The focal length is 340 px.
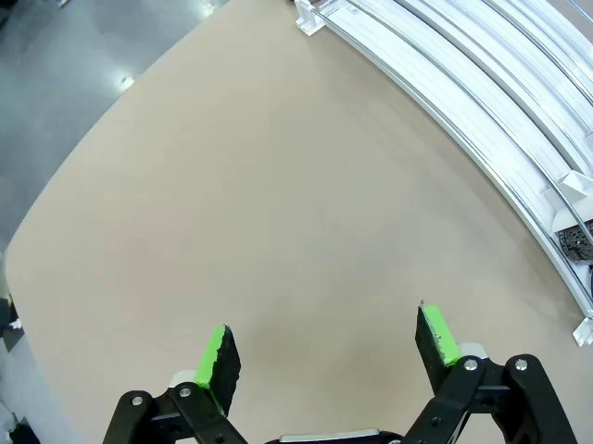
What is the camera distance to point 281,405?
0.238 metres

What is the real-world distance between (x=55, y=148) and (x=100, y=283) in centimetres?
174.0

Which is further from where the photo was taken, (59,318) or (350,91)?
(59,318)

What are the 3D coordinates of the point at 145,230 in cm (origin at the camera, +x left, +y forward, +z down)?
(13.3, 27.9, 0.4)

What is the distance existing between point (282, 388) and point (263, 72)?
0.262m

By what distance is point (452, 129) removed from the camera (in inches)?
8.93

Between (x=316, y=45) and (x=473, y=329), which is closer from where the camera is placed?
(x=473, y=329)

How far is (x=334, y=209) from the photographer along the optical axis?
0.247 metres

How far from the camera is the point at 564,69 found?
0.690ft

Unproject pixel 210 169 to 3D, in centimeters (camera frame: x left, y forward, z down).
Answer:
(7.1, 27.1, -4.7)

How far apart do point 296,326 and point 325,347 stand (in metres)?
0.027

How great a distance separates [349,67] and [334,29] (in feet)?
0.142

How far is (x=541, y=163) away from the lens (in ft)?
0.688

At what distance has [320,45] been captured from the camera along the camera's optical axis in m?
0.265

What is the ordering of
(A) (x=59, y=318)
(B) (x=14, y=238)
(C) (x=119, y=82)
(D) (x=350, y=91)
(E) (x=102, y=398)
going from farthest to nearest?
(C) (x=119, y=82) → (B) (x=14, y=238) → (A) (x=59, y=318) → (E) (x=102, y=398) → (D) (x=350, y=91)

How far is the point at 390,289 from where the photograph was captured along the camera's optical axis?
0.232 m

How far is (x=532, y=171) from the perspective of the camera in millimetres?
211

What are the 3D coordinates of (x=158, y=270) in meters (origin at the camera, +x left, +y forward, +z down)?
(0.118, 0.271, 0.038)

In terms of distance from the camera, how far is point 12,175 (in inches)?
62.12

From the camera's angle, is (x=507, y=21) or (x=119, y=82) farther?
(x=119, y=82)

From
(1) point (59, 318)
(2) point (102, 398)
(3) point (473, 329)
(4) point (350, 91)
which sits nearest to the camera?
(3) point (473, 329)

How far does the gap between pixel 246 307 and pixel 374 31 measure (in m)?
0.253

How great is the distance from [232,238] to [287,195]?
5.5 cm
